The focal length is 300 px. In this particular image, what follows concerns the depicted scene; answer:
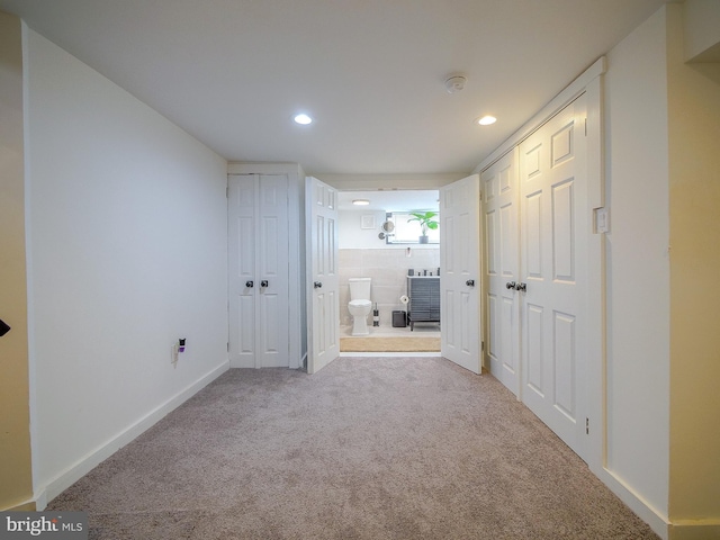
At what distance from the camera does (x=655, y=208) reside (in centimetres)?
121

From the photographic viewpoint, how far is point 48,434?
1373mm

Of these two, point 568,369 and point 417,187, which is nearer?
point 568,369

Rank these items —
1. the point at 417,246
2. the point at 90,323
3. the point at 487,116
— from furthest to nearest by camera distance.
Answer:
the point at 417,246
the point at 487,116
the point at 90,323

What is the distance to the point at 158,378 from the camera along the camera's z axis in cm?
208

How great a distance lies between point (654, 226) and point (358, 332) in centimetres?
392

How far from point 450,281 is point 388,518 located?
2447 millimetres

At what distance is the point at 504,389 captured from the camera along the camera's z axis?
2551 millimetres

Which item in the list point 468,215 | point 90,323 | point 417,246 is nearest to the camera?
point 90,323

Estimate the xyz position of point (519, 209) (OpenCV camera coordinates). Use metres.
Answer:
(1.25, -0.47, 2.34)

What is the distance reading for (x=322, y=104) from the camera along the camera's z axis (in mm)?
1932

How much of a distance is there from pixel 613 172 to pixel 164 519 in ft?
8.31

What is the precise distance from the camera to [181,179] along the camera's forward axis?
7.72ft

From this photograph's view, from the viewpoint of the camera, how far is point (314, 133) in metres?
2.38

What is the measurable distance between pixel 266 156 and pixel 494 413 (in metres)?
2.99

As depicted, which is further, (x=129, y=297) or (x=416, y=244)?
(x=416, y=244)

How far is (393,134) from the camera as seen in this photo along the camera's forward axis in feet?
7.86

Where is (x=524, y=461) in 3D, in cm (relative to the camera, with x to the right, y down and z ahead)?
(89, 104, 161)

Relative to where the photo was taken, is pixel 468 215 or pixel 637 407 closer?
pixel 637 407

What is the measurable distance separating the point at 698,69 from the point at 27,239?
9.26 feet

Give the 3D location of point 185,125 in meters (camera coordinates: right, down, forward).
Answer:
(-1.34, -1.11, 2.28)

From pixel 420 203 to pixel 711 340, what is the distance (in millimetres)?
4323

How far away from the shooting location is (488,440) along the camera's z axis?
182 cm
